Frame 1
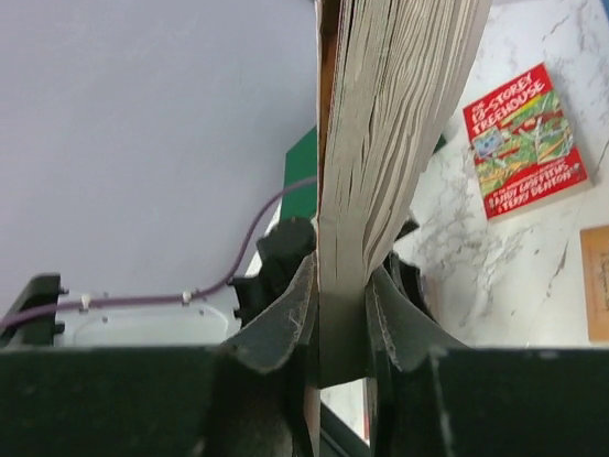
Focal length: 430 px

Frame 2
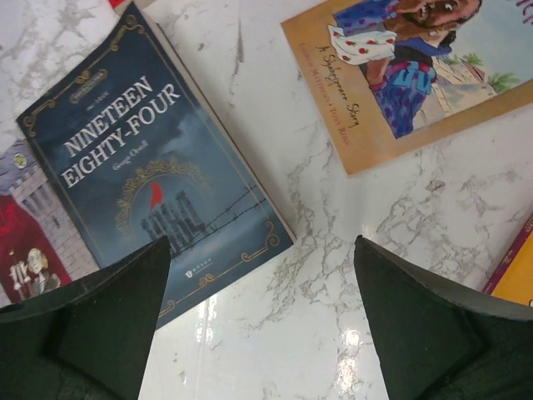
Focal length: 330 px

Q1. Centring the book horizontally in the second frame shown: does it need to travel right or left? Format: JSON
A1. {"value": "right"}

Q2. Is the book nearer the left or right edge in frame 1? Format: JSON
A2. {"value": "right"}

